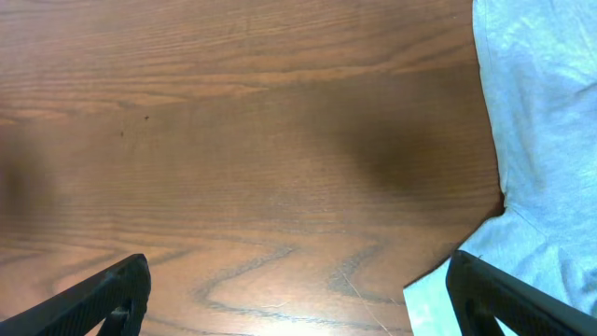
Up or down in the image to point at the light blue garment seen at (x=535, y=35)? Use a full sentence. Shift up, then it points at the light blue garment.
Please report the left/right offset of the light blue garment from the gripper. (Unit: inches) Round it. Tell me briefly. It comes to 9 in right.
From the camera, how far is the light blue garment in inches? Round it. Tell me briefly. Depth: 12 in.
